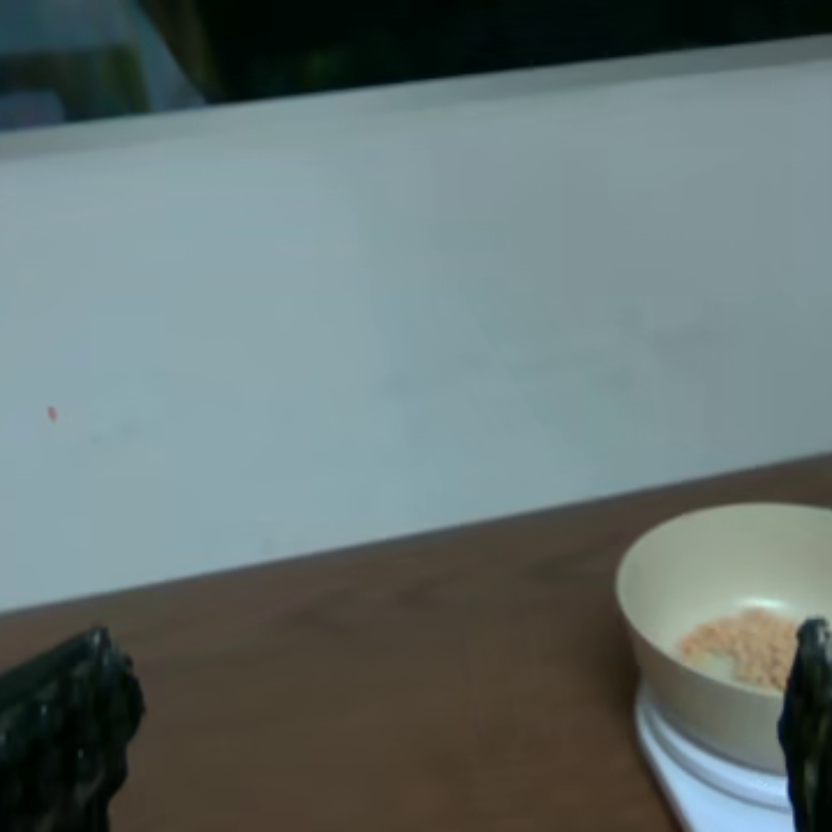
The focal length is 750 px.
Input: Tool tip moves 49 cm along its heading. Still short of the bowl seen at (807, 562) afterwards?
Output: no
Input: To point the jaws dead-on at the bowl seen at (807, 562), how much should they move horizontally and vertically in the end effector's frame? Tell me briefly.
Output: Shift 20.2 cm right and 20.0 cm down.
